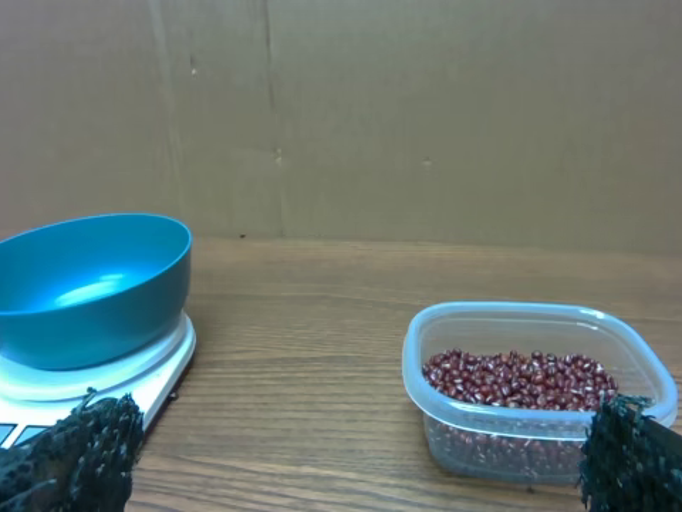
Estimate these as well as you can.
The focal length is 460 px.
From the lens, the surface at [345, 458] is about 31 centimetres away.
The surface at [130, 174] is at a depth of 65 centimetres.
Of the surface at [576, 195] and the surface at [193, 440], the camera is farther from the surface at [576, 195].
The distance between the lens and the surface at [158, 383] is 35 centimetres.
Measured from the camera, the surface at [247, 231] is 66 centimetres away.
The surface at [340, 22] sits 52 centimetres from the camera.
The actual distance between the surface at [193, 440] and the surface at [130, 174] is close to 44 centimetres.
